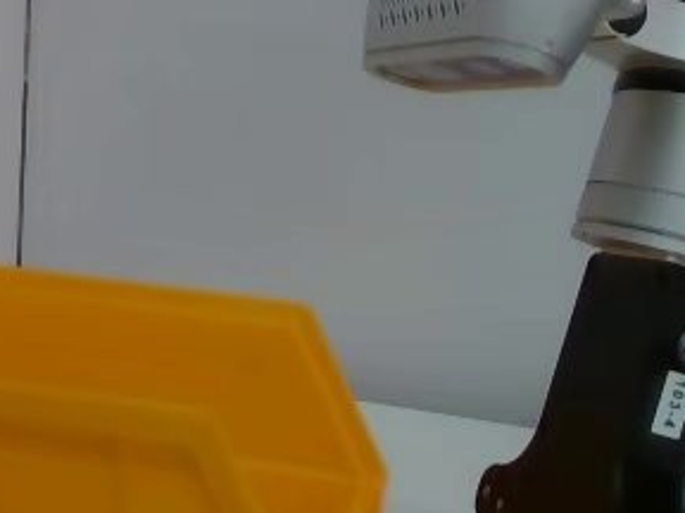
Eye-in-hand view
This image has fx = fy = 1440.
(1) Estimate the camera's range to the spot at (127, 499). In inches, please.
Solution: 15.4 inches.
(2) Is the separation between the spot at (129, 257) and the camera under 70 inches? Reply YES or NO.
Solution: YES.
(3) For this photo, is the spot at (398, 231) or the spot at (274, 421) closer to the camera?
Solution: The spot at (274, 421).
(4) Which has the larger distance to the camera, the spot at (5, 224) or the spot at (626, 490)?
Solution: The spot at (5, 224).
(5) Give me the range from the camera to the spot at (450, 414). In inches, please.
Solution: 33.2 inches.
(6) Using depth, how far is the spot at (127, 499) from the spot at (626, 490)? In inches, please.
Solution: 5.5 inches.
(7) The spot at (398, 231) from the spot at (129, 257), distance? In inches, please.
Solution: 6.5 inches.
